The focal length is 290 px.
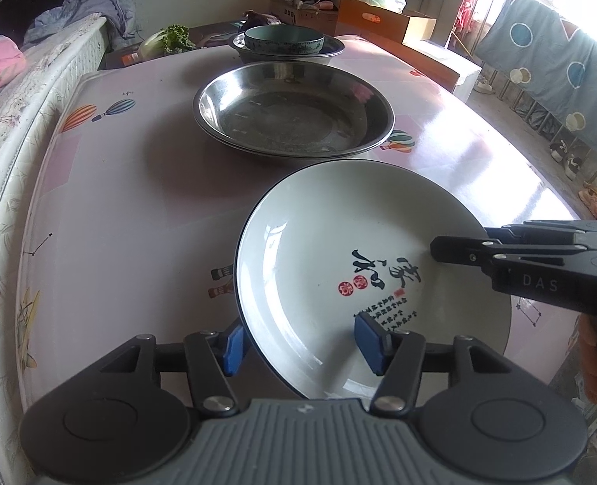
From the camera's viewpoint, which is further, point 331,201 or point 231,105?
point 231,105

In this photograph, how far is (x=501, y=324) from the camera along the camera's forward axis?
14.6 centimetres

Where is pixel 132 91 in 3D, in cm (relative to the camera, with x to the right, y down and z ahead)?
(-23.6, -21.6, 32.3)

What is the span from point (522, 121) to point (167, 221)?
2478 millimetres

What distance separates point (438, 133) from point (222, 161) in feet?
0.858

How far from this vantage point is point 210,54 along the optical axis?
1.306 feet

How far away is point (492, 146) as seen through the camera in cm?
33.1

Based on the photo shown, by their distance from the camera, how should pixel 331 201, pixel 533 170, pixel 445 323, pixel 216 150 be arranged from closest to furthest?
pixel 445 323 → pixel 331 201 → pixel 216 150 → pixel 533 170

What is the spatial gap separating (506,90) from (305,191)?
252.3 cm

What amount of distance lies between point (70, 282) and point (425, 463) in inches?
9.14

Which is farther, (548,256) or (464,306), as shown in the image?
(464,306)

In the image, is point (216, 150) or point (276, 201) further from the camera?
point (216, 150)

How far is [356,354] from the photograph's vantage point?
15.3 cm

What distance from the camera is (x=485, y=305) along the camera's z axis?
15.9 cm

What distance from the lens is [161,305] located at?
6.64 inches

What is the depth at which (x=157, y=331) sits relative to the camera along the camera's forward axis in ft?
0.520

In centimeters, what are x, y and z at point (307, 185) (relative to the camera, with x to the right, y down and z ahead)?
(0.6, -3.7, 18.9)

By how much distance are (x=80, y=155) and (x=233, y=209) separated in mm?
206

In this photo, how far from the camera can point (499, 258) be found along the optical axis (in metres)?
0.131

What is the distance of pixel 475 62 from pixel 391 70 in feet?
7.333

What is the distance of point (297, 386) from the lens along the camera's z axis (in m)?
0.121

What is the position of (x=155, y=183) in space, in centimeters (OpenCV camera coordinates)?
(-12.3, -5.1, 22.5)

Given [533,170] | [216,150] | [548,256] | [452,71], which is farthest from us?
[452,71]
